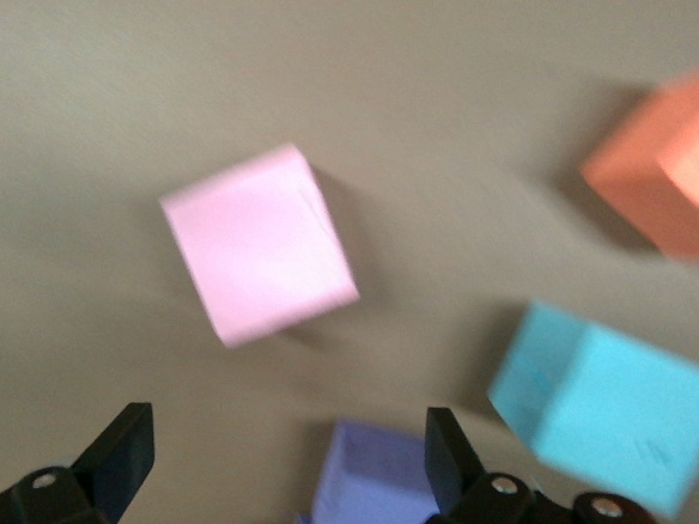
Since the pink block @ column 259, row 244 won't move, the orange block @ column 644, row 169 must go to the left in the image to meet it.
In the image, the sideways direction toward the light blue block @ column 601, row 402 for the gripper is right.
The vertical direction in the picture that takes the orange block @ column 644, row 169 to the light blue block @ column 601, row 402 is down.
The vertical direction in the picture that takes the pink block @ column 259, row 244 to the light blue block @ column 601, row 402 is down.
